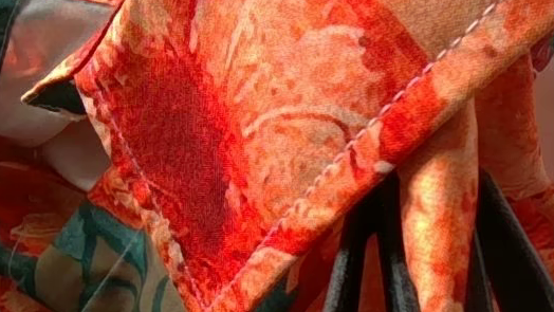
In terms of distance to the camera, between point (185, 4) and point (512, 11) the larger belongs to point (185, 4).
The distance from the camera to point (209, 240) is 118 millimeters.
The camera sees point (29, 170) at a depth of 269 millimeters.
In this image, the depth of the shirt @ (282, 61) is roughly 95 millimeters.
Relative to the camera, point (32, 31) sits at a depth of 233 millimeters.
